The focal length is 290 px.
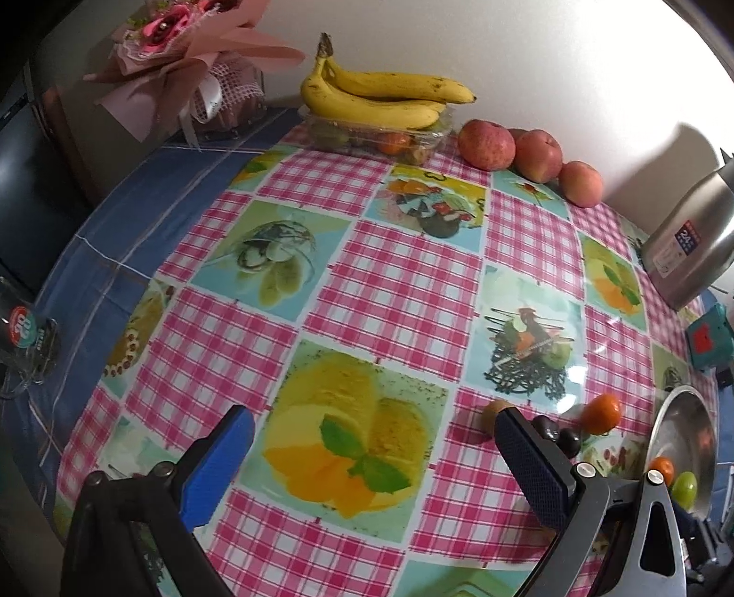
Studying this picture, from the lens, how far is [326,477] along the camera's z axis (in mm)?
160

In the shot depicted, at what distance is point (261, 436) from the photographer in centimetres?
17.1

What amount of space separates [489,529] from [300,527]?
5.15 inches

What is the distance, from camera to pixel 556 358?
0.209 metres

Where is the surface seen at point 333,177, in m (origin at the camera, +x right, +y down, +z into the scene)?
(-0.038, -0.136, 0.306)

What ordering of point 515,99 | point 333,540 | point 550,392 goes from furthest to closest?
point 515,99
point 550,392
point 333,540

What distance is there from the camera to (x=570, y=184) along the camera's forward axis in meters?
0.315

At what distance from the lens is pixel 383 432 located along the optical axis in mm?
178

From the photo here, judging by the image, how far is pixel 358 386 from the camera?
194 millimetres

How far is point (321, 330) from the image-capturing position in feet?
0.701

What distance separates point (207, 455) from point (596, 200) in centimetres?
48.7

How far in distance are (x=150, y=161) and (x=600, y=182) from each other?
71.3 cm

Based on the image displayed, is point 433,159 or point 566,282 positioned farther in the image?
point 433,159

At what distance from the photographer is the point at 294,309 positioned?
222 millimetres

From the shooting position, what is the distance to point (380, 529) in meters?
0.142

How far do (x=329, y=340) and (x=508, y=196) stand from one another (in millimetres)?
278

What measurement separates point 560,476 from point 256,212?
1.020 feet

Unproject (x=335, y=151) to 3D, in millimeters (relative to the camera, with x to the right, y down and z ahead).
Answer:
(-41, -191, 341)

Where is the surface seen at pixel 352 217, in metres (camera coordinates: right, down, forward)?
(-0.014, -0.079, 0.275)

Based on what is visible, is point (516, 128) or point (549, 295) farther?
point (516, 128)

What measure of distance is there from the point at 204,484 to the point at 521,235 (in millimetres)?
328

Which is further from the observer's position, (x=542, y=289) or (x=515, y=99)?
(x=515, y=99)

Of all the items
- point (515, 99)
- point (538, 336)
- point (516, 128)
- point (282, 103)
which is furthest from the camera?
point (282, 103)
